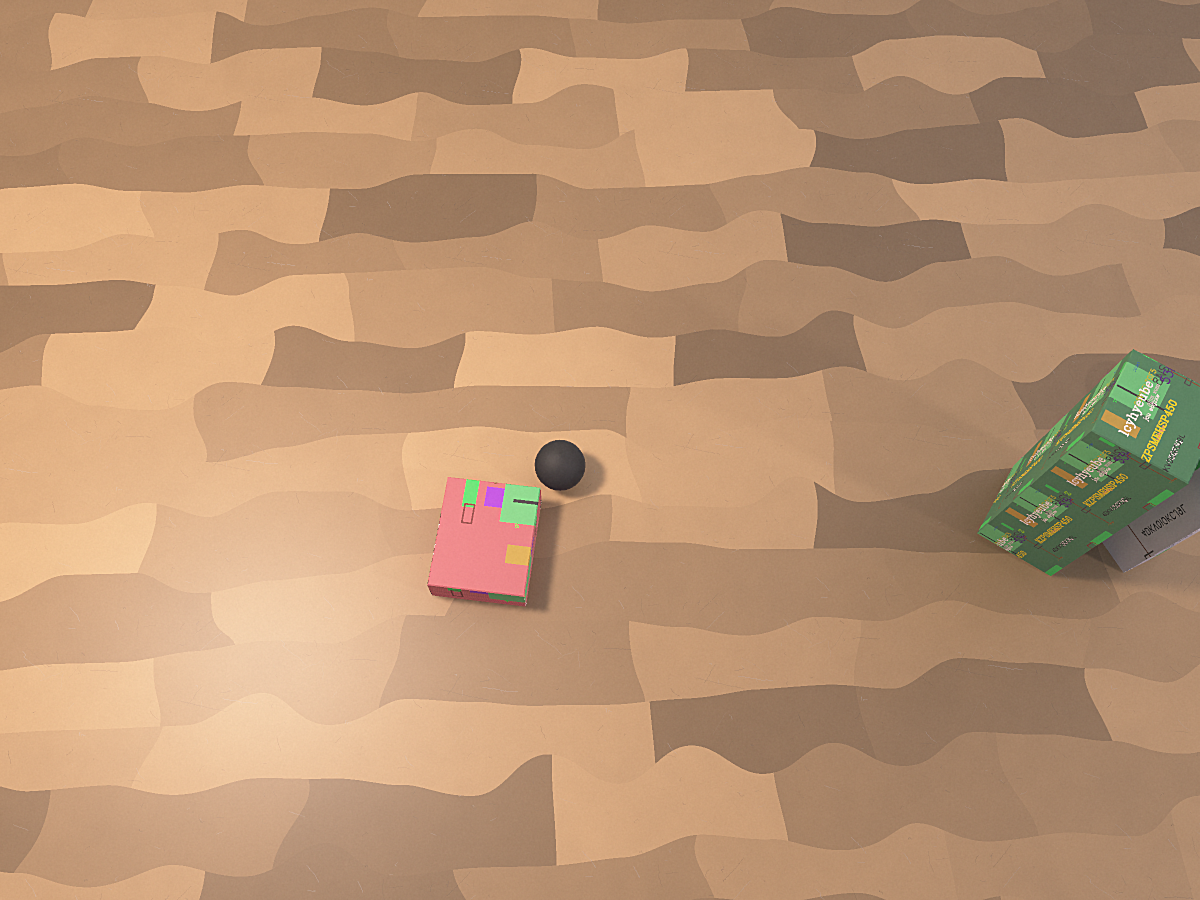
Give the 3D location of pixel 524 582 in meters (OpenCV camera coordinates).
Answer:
(-0.055, 0.097, 0.748)

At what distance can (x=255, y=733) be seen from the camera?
2.391 ft

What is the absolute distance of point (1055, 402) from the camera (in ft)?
2.790

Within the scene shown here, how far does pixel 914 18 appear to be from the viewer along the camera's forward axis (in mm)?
1021

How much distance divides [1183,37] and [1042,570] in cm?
60.6

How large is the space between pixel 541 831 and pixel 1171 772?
0.454 meters

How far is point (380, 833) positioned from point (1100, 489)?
537 millimetres

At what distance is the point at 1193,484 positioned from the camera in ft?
2.244

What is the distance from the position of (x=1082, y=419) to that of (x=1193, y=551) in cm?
22.2

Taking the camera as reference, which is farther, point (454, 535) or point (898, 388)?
point (898, 388)

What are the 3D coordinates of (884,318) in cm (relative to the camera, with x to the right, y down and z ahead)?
(24.6, -11.4, 87.9)

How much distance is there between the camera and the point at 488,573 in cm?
75.0

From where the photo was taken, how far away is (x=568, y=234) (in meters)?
0.907

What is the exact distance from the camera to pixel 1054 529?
28.90 inches

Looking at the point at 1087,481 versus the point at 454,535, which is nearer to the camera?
the point at 1087,481

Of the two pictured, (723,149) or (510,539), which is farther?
(723,149)

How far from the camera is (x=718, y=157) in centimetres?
94.5
